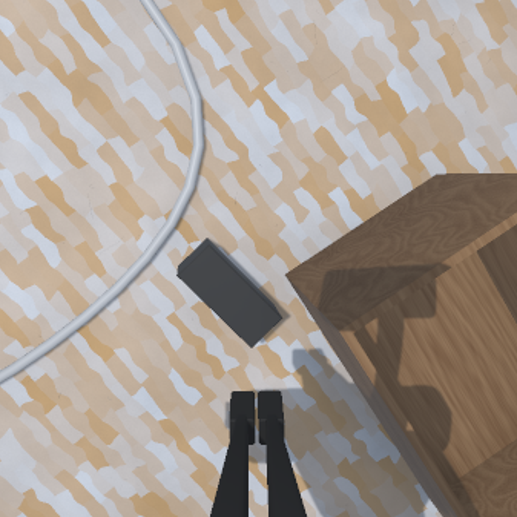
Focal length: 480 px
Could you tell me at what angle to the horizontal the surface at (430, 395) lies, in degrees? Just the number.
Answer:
0
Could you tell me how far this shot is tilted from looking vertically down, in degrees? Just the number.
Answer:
13
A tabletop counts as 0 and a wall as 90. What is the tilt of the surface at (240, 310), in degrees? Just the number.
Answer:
0
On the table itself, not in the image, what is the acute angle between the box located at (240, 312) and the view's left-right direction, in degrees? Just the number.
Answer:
46
